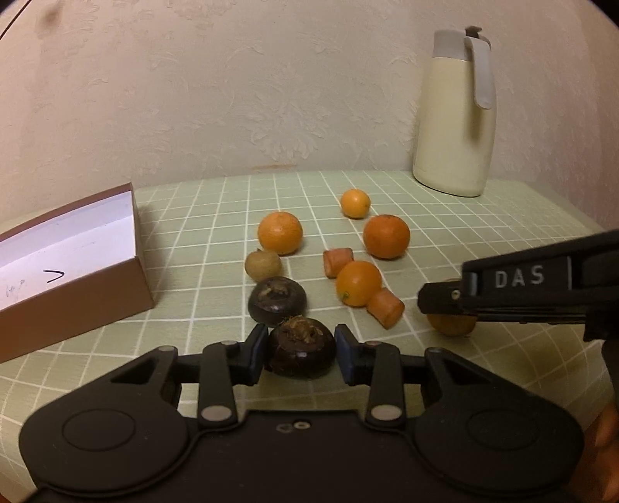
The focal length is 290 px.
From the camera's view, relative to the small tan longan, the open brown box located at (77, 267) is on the left.
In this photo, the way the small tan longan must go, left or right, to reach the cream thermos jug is right.
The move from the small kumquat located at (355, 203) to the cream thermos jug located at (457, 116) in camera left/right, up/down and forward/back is 16.2 centimeters to the right, 14.4 centimeters up and 2.5 centimeters forward.
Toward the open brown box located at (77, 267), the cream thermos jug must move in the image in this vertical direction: down.
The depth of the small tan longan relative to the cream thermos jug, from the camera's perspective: closer.
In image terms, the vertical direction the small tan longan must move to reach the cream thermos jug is up.
